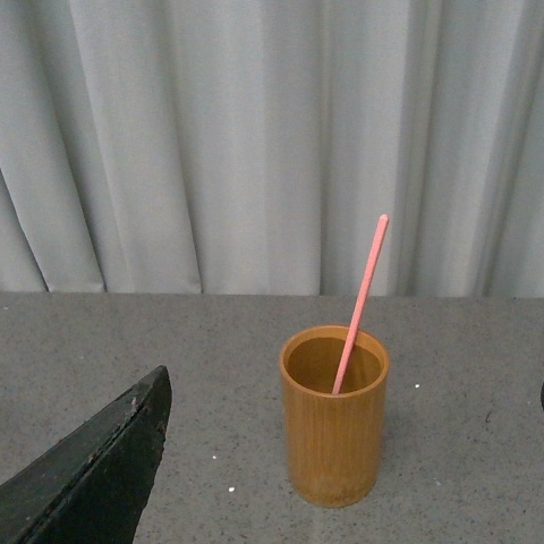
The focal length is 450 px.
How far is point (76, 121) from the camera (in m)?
0.549
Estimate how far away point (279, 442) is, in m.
0.428
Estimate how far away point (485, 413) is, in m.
0.460
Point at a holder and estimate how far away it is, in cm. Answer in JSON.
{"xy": [336, 431], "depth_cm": 32.4}
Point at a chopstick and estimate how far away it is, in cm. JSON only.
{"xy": [360, 298], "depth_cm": 36.0}
